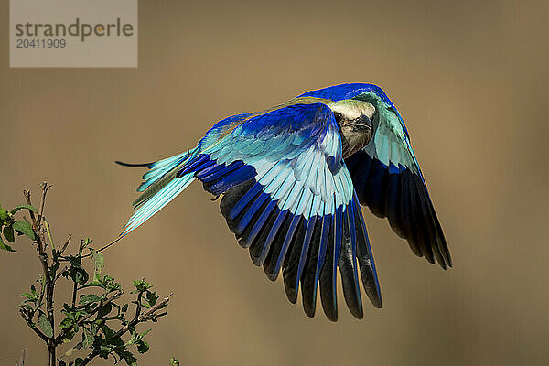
Find the distance between the lilac-breasted roller located at (310, 190) and the surface at (387, 151). (in centimeters) Roughly is fine. approximately 19 centimetres
camera to the lilac-breasted roller distance pls
(in centimeters) Roughly is fine. approximately 86 centimetres
what is distance of the surface at (387, 151) to the camera
(in centimeters) Roughly is fine. approximately 102 centimetres
Distance between the surface at (296, 119) and the surface at (355, 260) please
(in centimeters) Roughly is fine. approximately 16 centimetres
